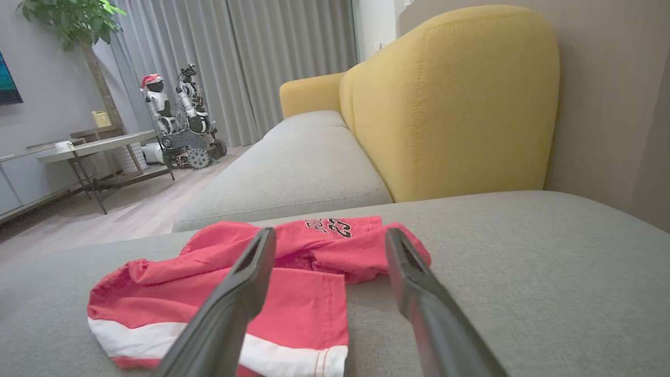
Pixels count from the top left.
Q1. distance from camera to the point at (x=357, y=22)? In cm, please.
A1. In this image, the depth of the point at (x=357, y=22) is roughly 310.3 centimetres.

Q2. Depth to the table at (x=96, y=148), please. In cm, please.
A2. In camera coordinates, the table at (x=96, y=148) has a depth of 179.4 centimetres.

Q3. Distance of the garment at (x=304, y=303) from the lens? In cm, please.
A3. The garment at (x=304, y=303) sits 22.1 centimetres from the camera.

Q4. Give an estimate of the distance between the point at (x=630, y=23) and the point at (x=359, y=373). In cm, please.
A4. The distance of the point at (x=630, y=23) from the point at (x=359, y=373) is about 61.5 centimetres.

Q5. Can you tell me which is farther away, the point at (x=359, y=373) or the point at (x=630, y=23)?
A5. Between the point at (x=630, y=23) and the point at (x=359, y=373), the one that lies farther from the camera is the point at (x=630, y=23).

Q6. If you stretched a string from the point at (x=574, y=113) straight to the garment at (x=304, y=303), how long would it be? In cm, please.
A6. The segment joining the point at (x=574, y=113) and the garment at (x=304, y=303) has a length of 62.0 centimetres.

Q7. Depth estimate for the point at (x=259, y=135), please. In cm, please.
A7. In this image, the depth of the point at (x=259, y=135) is roughly 371.3 centimetres.

